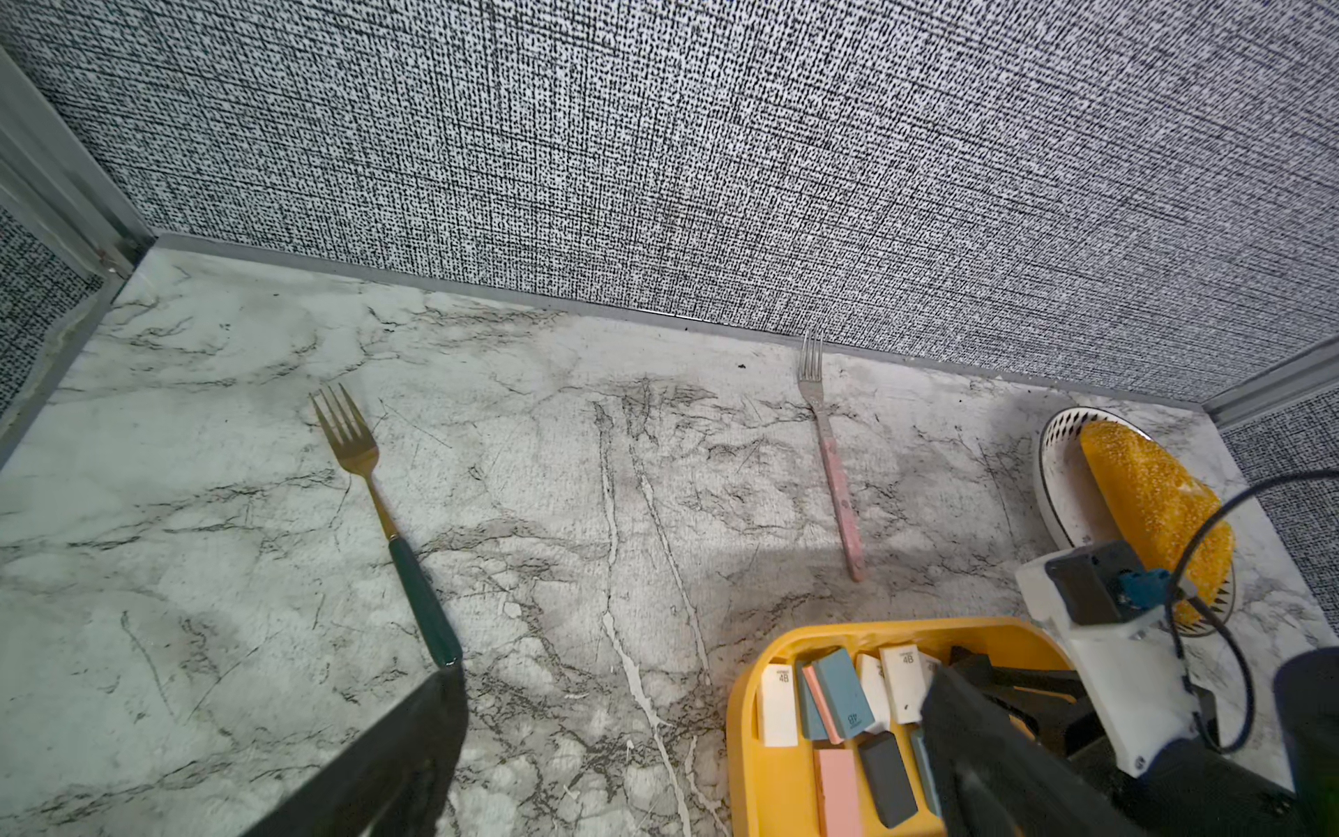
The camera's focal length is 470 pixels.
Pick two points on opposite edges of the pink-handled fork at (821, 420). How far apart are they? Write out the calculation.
True size ≈ 21.2 cm
Opposite edges: (804, 334), (853, 579)
Size in the image = √((853 − 804)² + (579 − 334)²) = 250 px
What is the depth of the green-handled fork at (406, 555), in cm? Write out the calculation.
True size ≈ 19.4 cm
Opposite edges: (328, 393), (458, 662)
Size in the image = √((458 − 328)² + (662 − 393)²) = 299 px
Distance = focal length × true size / size in the image = 470 × 19.4 / 299 = 30.5 cm
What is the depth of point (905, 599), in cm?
36.6
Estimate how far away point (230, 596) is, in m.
0.262
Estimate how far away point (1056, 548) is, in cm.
42.7
